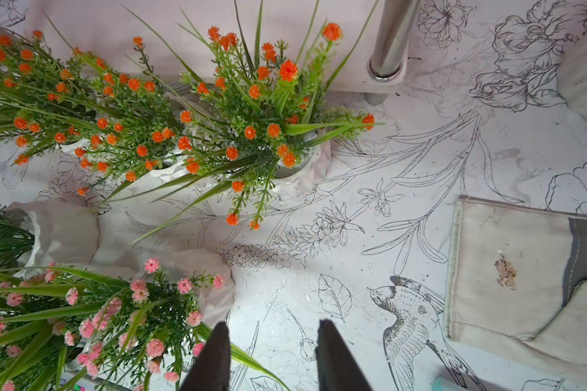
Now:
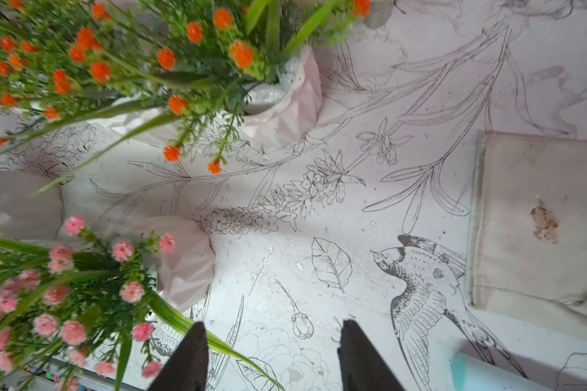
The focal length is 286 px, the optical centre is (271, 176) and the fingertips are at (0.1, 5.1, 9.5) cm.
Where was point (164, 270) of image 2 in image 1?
[200, 298]
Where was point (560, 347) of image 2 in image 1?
[518, 375]
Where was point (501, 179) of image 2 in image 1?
[472, 235]
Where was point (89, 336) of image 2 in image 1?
[164, 351]
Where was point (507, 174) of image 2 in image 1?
[477, 231]
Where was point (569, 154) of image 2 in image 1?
[524, 219]
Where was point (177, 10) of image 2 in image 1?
[238, 116]
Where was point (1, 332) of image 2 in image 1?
[93, 346]
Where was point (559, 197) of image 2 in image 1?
[516, 253]
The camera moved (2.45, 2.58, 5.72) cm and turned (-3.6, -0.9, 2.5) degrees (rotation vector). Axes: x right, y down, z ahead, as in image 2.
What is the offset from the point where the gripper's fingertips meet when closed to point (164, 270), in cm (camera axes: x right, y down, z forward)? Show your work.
In image 1: (200, 298)
Lens distortion: small
With the camera's turn undone = (200, 298) rotated by (3.6, 0.9, -2.5) degrees = (211, 280)
Shift in x = 211 - 164 = 47 px
Pixels from centre = 211 - 271 = -60 px
Depth = (focal length * move right - pixels from centre * move ahead) / shift = (286 * 2.45 - (-60) * 5.72) / 47 = (700.7 - (-343.2)) / 47 = 1043.9 / 47 = 22.2 cm
Right of the camera: about -8.3 cm
Down from the camera: about 6.7 cm
Offset = (right, down, depth) - fingertips = (-8.3, 6.7, 22.2) - (0.1, 5.1, 9.5) = (-8.4, 1.6, 12.7) cm
Between the fingers? no
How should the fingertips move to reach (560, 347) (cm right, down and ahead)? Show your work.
In image 1: (518, 375)
Lens distortion: small
With the camera's turn undone = (518, 375) rotated by (3.6, 0.9, -2.5) degrees = (524, 341)
Shift in x = 524 - 560 = -36 px
Pixels from centre = 524 - 271 = 253 px
Depth = (focal length * move right - pixels from centre * move ahead) / shift = (286 * 2.45 - 253 * 5.72) / (-36) = (700.7 - 1447.16) / (-36) = -746.46 / (-36) = 20.7 cm
Right of the camera: about 21.0 cm
Down from the camera: about 11.5 cm
Offset = (right, down, depth) - fingertips = (21.0, 11.5, 20.7) - (0.1, 5.1, 9.5) = (20.9, 6.4, 11.2) cm
Between the fingers? no
